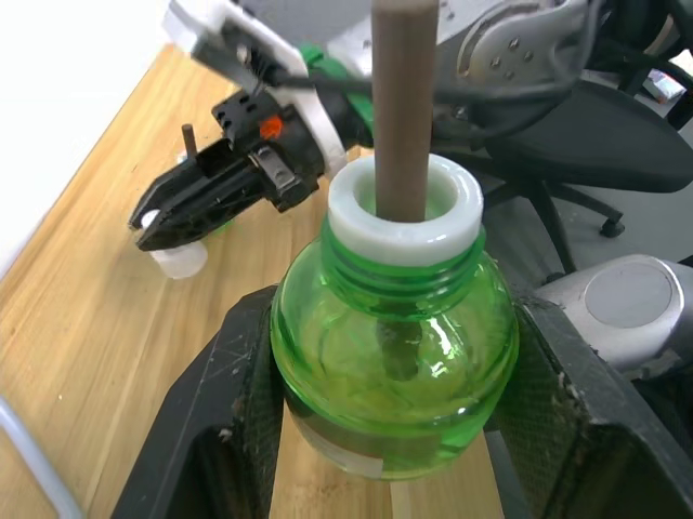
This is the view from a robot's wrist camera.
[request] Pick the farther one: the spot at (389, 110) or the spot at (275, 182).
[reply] The spot at (275, 182)
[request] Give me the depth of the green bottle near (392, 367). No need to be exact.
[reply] 6 centimetres
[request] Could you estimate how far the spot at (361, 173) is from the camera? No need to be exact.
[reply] 7 centimetres
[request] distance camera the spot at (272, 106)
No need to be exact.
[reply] 20 centimetres
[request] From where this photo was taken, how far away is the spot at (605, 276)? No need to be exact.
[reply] 29 centimetres
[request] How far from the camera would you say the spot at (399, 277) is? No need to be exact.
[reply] 6 centimetres
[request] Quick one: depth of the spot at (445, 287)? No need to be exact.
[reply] 6 centimetres
